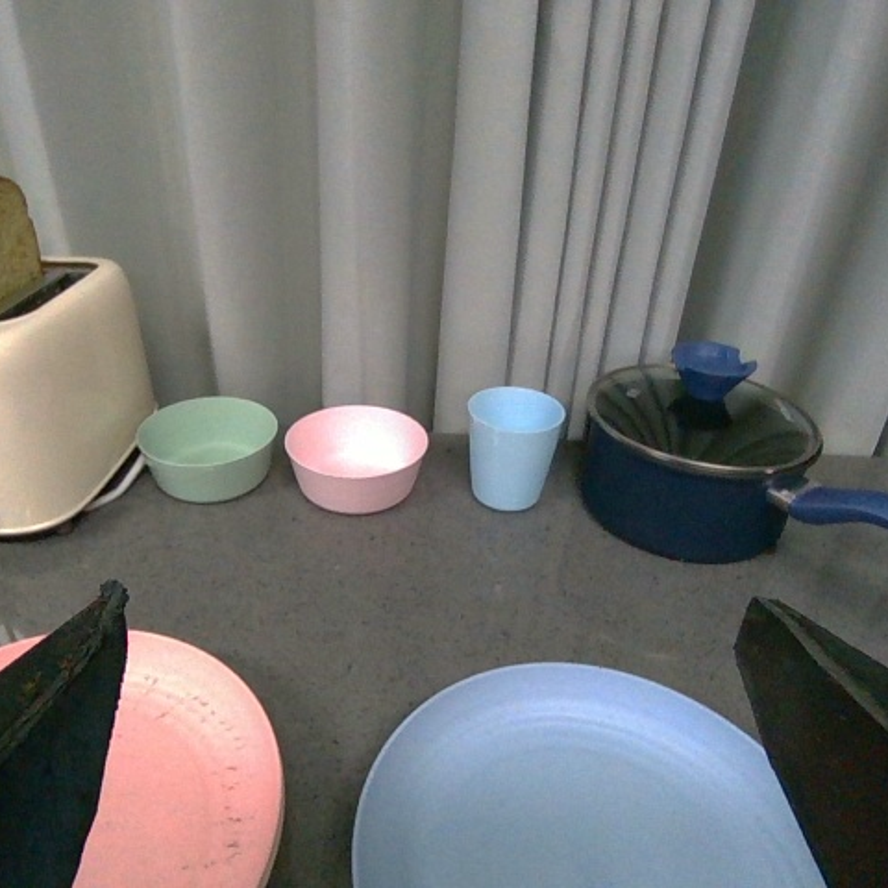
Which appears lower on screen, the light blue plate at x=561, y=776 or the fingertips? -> The light blue plate at x=561, y=776.
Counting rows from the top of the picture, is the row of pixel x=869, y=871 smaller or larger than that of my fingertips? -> Larger.
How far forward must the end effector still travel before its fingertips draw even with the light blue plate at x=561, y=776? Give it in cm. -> 17.3 cm.
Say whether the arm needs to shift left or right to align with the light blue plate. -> Right.
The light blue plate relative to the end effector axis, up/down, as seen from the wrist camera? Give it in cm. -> Down: 27.0 cm.
